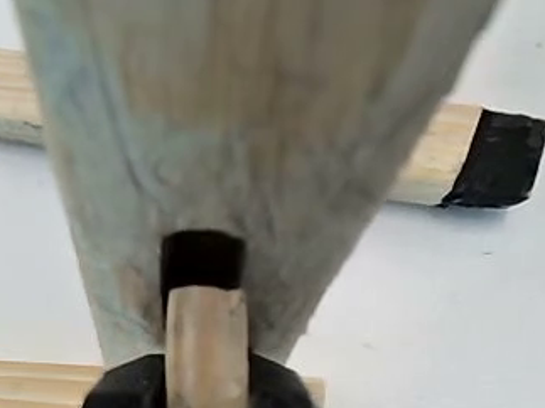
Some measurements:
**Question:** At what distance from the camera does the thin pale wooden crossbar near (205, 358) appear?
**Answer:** The depth is 0.072 m.

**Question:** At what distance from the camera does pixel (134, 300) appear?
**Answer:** The depth is 0.084 m.

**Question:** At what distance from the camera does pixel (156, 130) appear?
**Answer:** The depth is 0.065 m.

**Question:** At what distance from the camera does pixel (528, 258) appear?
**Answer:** The depth is 0.208 m.

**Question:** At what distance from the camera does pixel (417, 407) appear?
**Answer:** The depth is 0.183 m.

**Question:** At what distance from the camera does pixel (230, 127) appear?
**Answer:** The depth is 0.066 m.

